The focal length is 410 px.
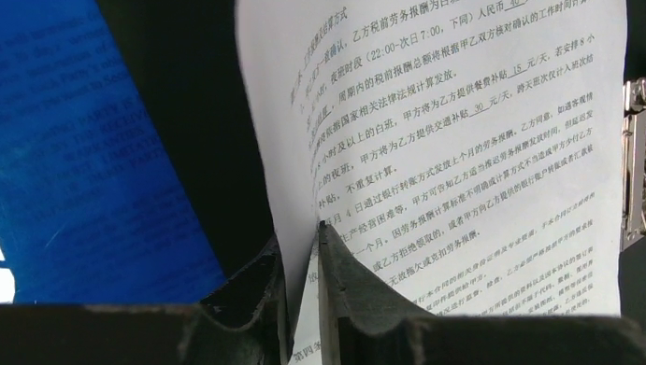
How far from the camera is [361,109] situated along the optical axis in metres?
0.147

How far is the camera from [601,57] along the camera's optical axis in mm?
186

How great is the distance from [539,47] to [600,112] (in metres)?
0.056

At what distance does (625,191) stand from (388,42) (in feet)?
0.573

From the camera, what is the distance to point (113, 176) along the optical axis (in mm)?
126

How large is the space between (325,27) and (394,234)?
87mm

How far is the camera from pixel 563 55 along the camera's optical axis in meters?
0.177

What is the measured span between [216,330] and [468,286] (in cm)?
18.6

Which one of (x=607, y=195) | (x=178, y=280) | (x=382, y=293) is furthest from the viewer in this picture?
(x=607, y=195)

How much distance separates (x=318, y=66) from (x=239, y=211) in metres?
0.058

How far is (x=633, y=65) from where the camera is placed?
0.197 metres

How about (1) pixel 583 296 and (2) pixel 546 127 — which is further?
(1) pixel 583 296

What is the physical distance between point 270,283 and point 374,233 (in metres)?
0.083

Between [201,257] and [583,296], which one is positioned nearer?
[201,257]

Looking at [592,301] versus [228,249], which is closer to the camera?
[228,249]

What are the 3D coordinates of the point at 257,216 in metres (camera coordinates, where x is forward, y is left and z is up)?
(0.149, 0.024, -0.012)

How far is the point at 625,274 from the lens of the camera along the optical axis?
25.1 cm

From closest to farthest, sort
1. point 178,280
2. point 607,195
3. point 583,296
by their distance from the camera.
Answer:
point 178,280
point 607,195
point 583,296

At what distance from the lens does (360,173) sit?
0.155m

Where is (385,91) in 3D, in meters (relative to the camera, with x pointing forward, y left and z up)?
(0.149, -0.023, 0.033)

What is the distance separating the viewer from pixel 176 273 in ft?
0.471

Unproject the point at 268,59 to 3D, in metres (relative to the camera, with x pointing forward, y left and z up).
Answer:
(0.128, 0.017, 0.039)

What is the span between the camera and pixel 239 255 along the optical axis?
15.1 centimetres
